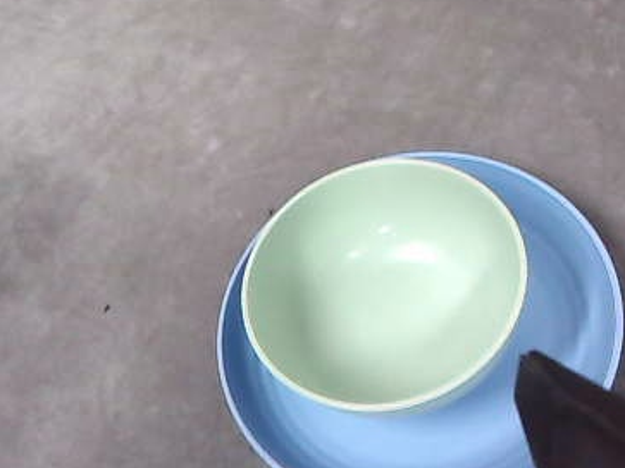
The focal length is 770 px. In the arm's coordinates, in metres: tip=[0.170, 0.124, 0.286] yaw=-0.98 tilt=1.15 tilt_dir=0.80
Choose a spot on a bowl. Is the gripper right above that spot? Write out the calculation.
Bowl: at (383, 283)
Where the gripper would land: below the picture
Offset right in the picture ≈ -0.022 m
Offset up in the picture ≈ 0.186 m
Picture right, in the arm's axes = (cos(yaw), sin(yaw)) = (cos(-0.98), sin(-0.98)) = (0.557, -0.830)
Picture up, in the arm's axes = (-sin(yaw), cos(yaw)) = (0.830, 0.557)
Move = offset right × picture right + offset up × picture up = -0.022 × (0.557, -0.830) + 0.186 × (0.830, 0.557) = (0.142, 0.122) m
Target = tip + move = (0.170, 0.124) + (0.142, 0.122) = (0.312, 0.246) m
Length of the move = √(0.142² + 0.122²) = 0.187 m
Lined up (within 0.02 m)? 0.187 ≥ 0.02, so no
